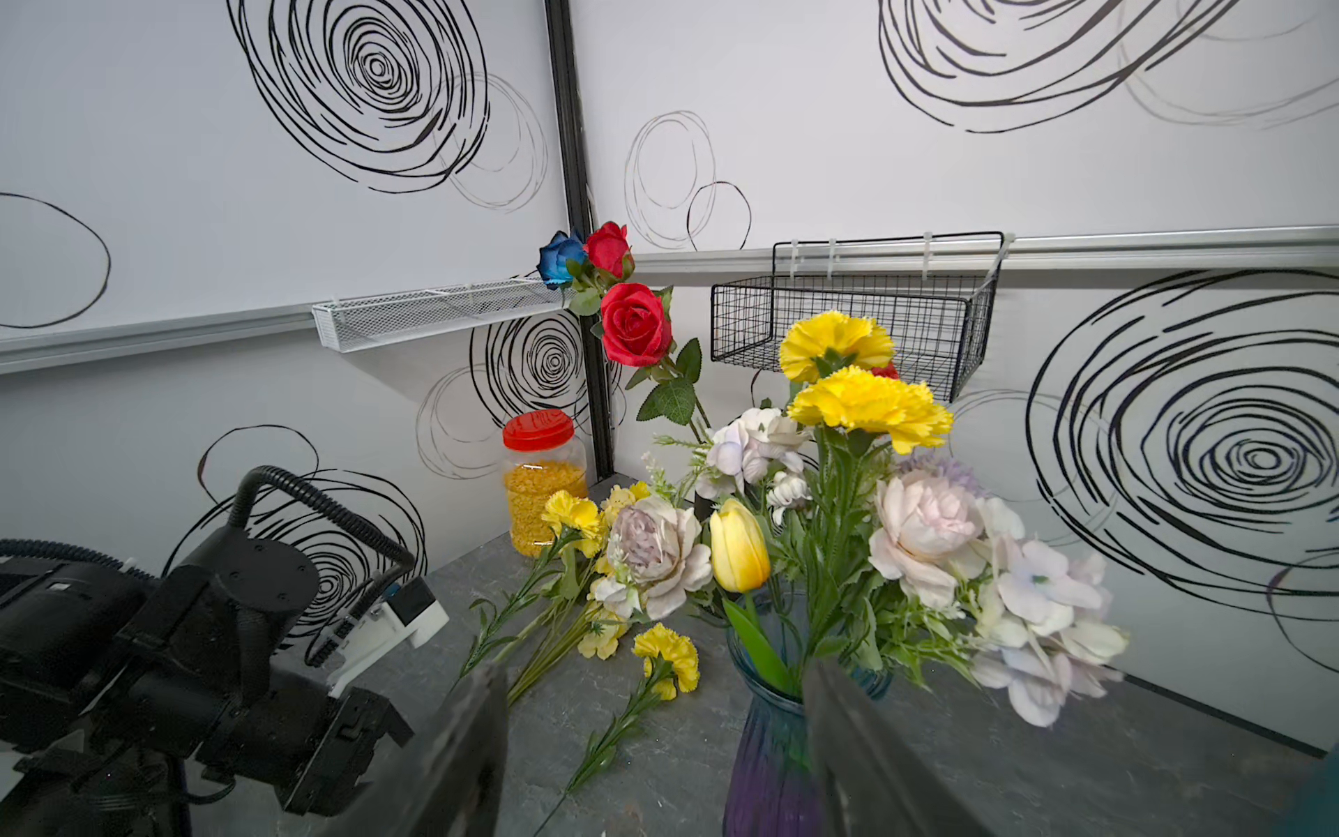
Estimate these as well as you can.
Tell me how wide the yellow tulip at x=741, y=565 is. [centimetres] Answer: 2.9
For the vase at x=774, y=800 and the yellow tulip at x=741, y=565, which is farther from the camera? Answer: vase
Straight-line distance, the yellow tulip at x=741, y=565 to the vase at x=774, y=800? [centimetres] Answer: 16.9
